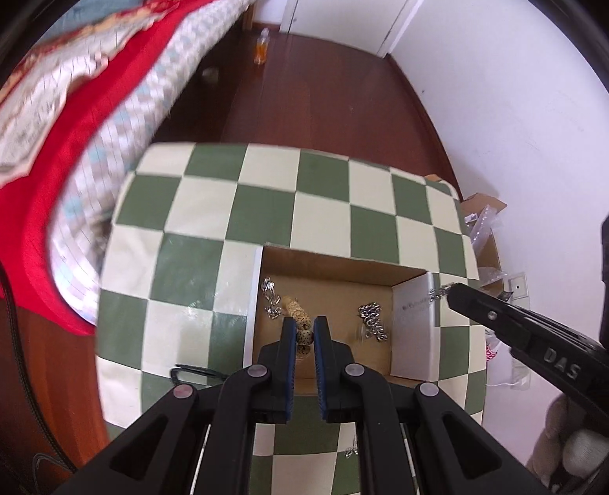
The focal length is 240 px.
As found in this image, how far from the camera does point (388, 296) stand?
0.952 ft

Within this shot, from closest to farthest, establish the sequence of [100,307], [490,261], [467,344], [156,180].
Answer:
[100,307], [156,180], [467,344], [490,261]

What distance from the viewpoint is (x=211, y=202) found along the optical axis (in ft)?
0.907

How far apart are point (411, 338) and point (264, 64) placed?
1539 millimetres

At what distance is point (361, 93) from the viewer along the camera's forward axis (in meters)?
1.223

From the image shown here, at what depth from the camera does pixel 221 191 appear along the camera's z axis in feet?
0.935

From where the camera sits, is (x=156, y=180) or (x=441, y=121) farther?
(x=441, y=121)

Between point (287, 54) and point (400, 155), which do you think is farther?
point (287, 54)

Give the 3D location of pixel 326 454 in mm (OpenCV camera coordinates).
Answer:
(26, 240, 204)

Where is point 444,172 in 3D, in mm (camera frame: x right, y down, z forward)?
(764, -421, 1116)

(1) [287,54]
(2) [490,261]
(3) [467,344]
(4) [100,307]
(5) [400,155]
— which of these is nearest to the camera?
(4) [100,307]

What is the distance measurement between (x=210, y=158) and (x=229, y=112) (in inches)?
31.69

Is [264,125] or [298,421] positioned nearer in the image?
[298,421]

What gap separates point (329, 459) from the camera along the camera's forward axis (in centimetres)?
20.2

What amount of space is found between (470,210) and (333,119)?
746 millimetres

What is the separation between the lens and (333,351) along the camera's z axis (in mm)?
82

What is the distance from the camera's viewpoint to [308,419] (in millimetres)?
217

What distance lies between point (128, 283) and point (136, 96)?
1.157 feet

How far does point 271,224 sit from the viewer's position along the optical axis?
0.286m

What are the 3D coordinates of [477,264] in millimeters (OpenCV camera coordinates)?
(723, 61, 815)

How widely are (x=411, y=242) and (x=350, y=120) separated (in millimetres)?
990

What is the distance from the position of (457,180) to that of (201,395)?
1.332 meters

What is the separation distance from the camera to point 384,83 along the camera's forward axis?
1.376 meters
